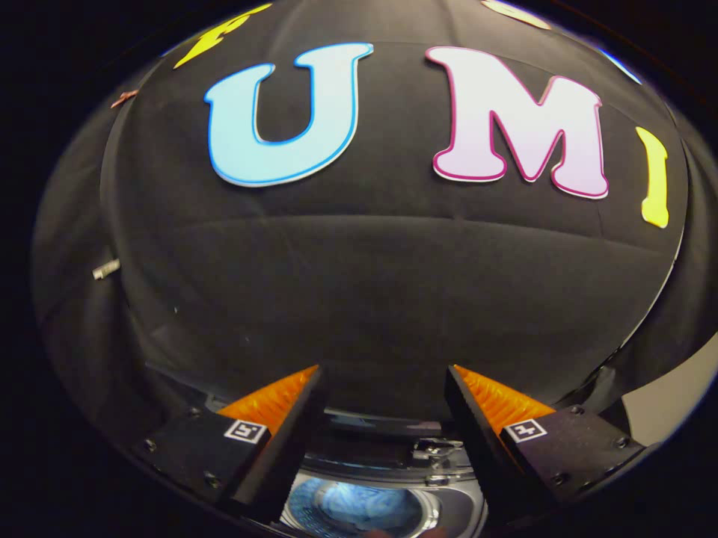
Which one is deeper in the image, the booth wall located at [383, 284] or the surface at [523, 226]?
booth wall located at [383, 284]

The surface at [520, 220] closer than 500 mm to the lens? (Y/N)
Y

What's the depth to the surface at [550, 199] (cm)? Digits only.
29.5

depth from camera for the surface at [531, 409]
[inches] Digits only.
2.9

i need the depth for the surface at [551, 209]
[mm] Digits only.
302

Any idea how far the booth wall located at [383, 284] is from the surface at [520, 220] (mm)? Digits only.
267

